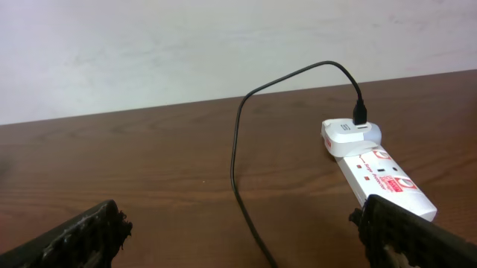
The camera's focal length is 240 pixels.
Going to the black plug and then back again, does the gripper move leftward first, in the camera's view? no
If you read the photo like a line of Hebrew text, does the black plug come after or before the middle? before
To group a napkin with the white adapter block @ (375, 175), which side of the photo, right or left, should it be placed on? right
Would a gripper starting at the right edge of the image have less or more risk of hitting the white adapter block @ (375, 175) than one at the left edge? more
